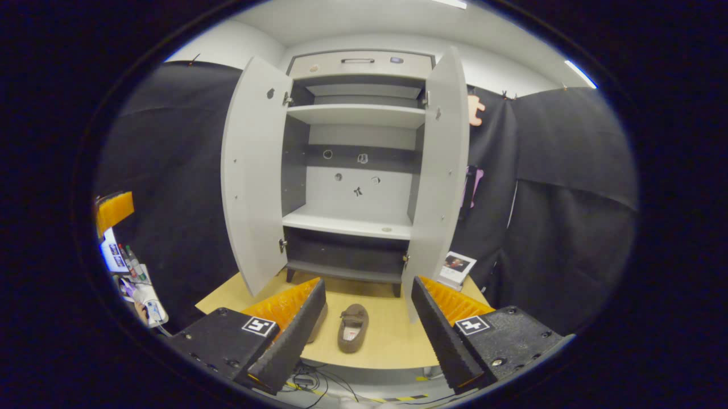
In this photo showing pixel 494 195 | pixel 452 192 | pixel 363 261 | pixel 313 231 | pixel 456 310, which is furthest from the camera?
pixel 494 195

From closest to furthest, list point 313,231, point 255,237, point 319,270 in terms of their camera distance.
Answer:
1. point 255,237
2. point 319,270
3. point 313,231

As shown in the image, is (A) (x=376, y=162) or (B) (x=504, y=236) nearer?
(A) (x=376, y=162)

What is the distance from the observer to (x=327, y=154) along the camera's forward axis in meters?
0.79

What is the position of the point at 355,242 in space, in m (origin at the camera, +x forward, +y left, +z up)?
(0.888, 0.046, -0.191)

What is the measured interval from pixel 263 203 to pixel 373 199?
506 millimetres

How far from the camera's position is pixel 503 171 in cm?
95.5

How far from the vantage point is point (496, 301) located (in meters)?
0.93

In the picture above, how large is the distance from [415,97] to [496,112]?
785mm

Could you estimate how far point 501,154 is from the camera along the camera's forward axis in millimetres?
931

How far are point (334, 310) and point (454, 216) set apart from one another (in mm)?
560

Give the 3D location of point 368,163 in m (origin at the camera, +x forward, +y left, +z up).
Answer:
(0.802, -0.015, 0.233)

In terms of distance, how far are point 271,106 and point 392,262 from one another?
2.621ft

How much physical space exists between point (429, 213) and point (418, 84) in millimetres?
541

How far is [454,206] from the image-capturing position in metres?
0.29

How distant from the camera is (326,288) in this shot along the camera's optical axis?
0.69 m

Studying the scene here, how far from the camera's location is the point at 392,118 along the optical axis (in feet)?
1.88

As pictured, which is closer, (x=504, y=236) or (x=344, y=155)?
(x=344, y=155)

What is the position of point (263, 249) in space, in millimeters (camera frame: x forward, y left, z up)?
(482, 312, -139)

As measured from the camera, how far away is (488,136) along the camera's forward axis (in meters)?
0.93

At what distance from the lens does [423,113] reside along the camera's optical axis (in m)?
0.47

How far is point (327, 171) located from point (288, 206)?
0.27 m
